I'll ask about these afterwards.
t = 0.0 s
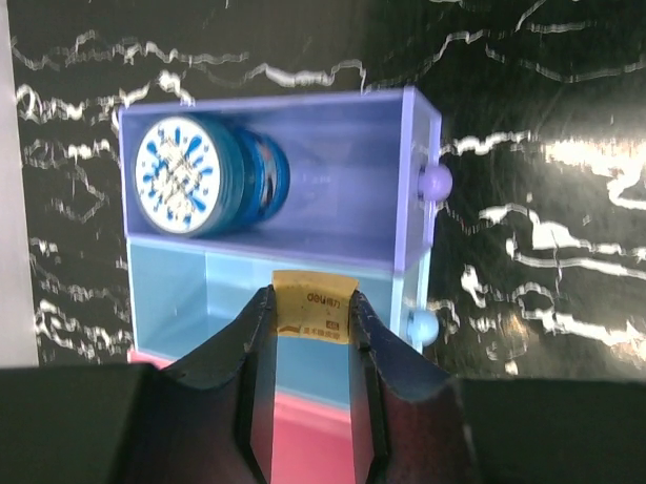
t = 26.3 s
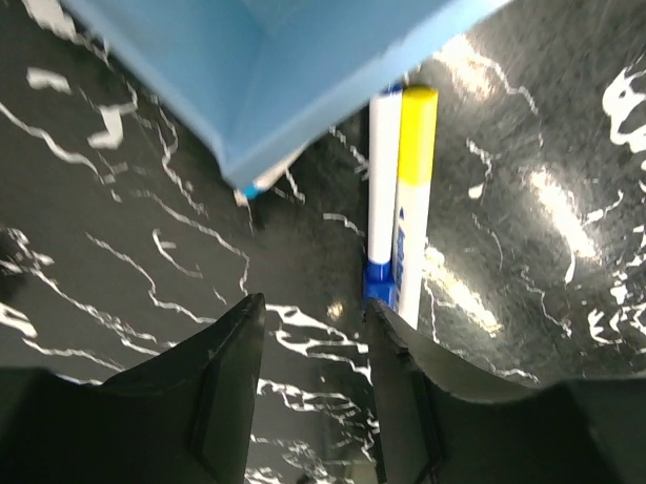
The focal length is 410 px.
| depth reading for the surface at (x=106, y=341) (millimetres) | 193 |
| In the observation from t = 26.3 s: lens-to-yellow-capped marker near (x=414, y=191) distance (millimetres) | 147 |
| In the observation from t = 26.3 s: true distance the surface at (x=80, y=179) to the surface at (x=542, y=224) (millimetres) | 181 |
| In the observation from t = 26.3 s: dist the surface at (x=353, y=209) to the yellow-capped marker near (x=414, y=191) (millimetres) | 25 |
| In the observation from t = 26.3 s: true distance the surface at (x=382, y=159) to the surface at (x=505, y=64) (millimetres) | 49 |
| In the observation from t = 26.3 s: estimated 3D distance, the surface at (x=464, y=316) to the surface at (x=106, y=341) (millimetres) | 175 |
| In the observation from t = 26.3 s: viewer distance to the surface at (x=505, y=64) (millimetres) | 131 |
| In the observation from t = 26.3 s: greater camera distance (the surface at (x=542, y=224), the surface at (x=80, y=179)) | surface at (x=542, y=224) |
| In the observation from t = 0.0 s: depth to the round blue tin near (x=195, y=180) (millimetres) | 211 |
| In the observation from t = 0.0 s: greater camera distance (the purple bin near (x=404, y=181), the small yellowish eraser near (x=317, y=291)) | purple bin |
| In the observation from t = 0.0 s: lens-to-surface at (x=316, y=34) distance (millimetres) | 248 |
